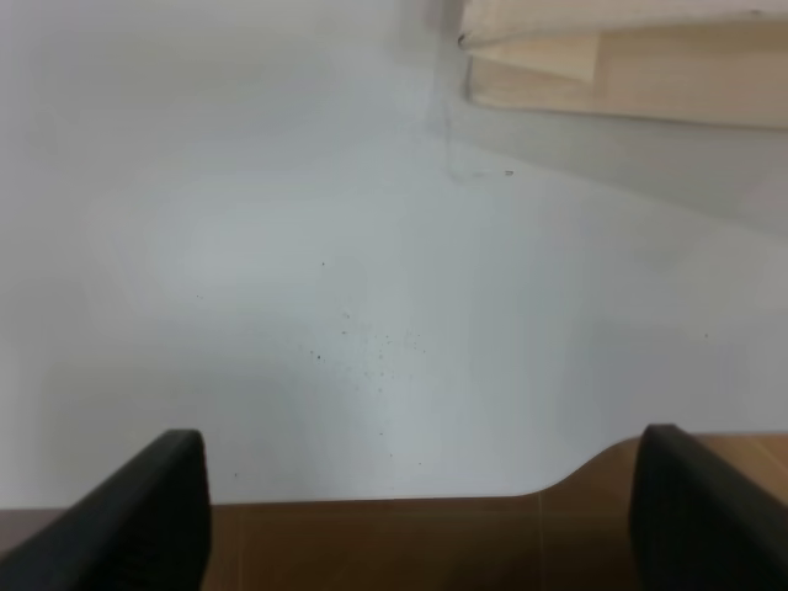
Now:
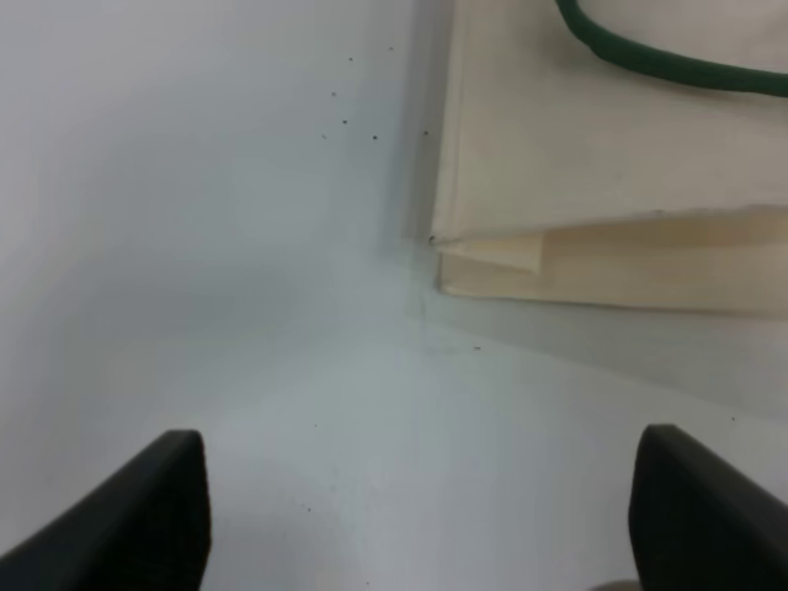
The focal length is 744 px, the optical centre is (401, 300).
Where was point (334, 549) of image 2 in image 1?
[346, 397]
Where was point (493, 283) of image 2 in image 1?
[532, 92]
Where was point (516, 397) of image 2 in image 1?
[550, 232]
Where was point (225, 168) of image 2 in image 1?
out of view
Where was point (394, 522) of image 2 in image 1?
[410, 370]
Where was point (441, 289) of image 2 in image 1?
[469, 98]
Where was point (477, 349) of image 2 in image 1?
[508, 173]
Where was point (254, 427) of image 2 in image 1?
[255, 264]
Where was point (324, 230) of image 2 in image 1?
[329, 18]
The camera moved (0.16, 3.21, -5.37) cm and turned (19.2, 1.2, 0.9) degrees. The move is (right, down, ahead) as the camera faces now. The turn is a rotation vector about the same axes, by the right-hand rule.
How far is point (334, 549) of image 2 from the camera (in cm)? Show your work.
In image 1: (346, 397)
Lens distortion: small
Corrected for the turn = (346, 397) rotated by (-19.2, -1.2, -0.9) degrees = (327, 675)
Shift in y = 675 - 549 = 126 px
Pixels from centre = 675 - 300 = 375 px
Depth = (focal length * move down - pixels from centre * move ahead) / shift = (744 * 3.21 - 375 * (-5.37)) / 126 = (2388.24 - (-2013.75)) / 126 = 4401.99 / 126 = 34.9 cm
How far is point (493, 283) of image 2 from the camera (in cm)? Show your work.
In image 1: (532, 92)
Lens distortion: small
Corrected for the turn = (532, 92) rotated by (-19.2, -1.2, -0.9) degrees = (510, 345)
Shift in y = 345 - 283 = 62 px
Pixels from centre = 345 - 300 = 45 px
Depth = (focal length * move down - pixels from centre * move ahead) / shift = (744 * 3.21 - 45 * (-5.37)) / 62 = (2388.24 - (-241.65)) / 62 = 2629.89 / 62 = 42.4 cm
